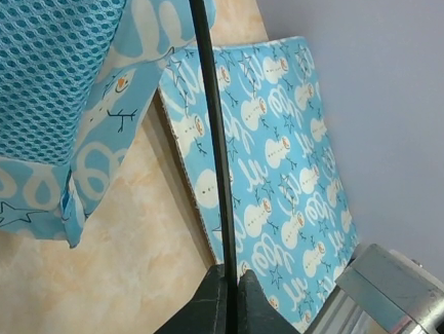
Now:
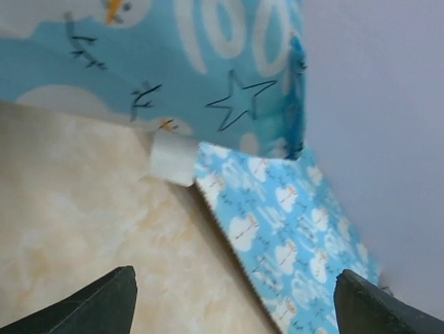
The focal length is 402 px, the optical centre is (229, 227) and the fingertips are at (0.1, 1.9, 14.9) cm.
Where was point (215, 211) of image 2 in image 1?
[185, 160]
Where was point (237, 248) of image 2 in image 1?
[200, 203]
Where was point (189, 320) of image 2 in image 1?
[129, 272]
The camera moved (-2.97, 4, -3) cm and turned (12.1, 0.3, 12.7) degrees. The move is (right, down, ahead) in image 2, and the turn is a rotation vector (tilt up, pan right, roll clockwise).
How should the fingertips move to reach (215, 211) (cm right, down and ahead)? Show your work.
Same point in image 1: (185, 160)
Lens distortion: small
Without the rotation = (185, 160) rotated by (-12.1, -0.3, -12.7) degrees = (179, 256)
Parallax in y = 256 - 211 = 45 px
Pixels from centre = 256 - 227 = 29 px
Depth = (focal length × move down - pixels from centre × move ahead) / parallax = (402 × 4 - 29 × (-3)) / 45 = (1608 - (-87)) / 45 = 1695 / 45 = 37.7 cm
Right of the camera = (x - centre x) × depth / focal length = (215 - 229) × 37.7 / 402 = -1.3 cm
Down from the camera = (y - centre y) × depth / focal length = (211 - 227) × 37.7 / 402 = -1.5 cm
From the fingertips = (right, down, depth) - fingertips = (-1.3, -1.5, 37.7) - (0.1, 1.9, 14.9) = (-1.4, -3.4, 22.8) cm
Between the fingers? no
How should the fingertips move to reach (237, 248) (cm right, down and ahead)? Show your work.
Same point in image 1: (200, 203)
Lens distortion: small
Without the rotation = (200, 203) rotated by (-12.1, -0.3, -12.7) degrees = (202, 295)
Parallax in y = 295 - 248 = 47 px
Pixels from centre = 295 - 227 = 68 px
Depth = (focal length × move down - pixels from centre × move ahead) / parallax = (402 × 4 - 68 × (-3)) / 47 = (1608 - (-204)) / 47 = 1812 / 47 = 38.6 cm
Right of the camera = (x - centre x) × depth / focal length = (237 - 229) × 38.6 / 402 = 0.8 cm
Down from the camera = (y - centre y) × depth / focal length = (248 - 227) × 38.6 / 402 = 2.0 cm
From the fingertips = (right, down, depth) - fingertips = (0.8, 2.0, 38.6) - (0.1, 1.9, 14.9) = (0.7, 0.1, 23.7) cm
Between the fingers? no
